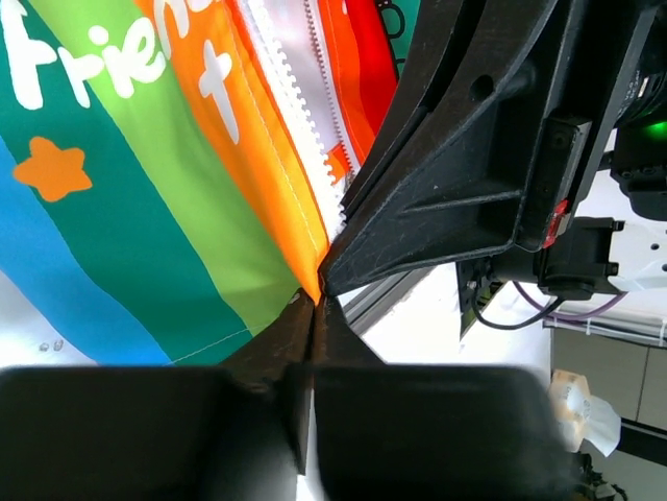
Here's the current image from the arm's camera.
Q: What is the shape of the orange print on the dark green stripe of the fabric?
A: It is shaped like a star.
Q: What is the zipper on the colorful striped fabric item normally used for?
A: Closing
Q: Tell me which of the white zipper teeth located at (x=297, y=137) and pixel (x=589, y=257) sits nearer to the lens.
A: the white zipper teeth located at (x=297, y=137)
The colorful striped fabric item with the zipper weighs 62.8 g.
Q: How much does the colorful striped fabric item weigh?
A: The colorful striped fabric item weighs 62.8 g.
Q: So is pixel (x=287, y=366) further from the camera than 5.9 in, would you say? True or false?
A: false
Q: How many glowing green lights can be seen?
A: One
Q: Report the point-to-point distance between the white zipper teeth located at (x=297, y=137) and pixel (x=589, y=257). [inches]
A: 16.2 in
